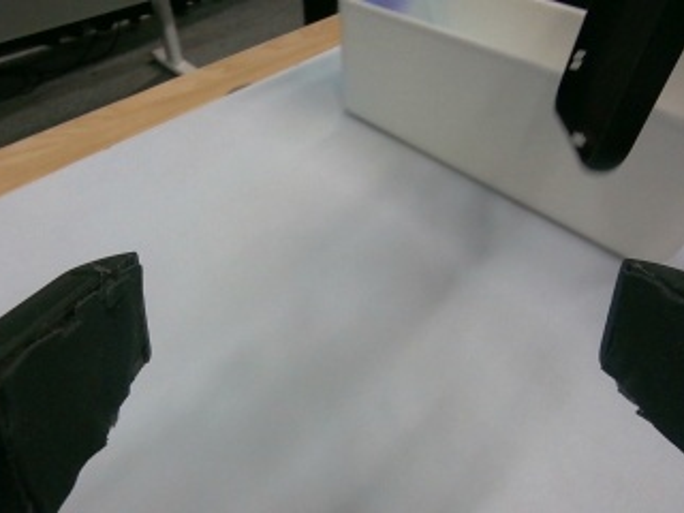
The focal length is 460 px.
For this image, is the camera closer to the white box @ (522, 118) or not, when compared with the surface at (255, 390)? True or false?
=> false
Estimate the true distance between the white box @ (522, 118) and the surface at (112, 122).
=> approximately 34.3 centimeters
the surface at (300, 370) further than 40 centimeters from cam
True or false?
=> false
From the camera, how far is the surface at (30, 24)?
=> approximately 134.5 centimeters
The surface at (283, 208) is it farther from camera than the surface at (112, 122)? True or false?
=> false
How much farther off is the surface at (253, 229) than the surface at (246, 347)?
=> approximately 5.8 centimeters
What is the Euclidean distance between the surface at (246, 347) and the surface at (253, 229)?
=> approximately 8.7 centimeters
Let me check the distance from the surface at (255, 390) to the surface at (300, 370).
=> approximately 2.3 centimeters
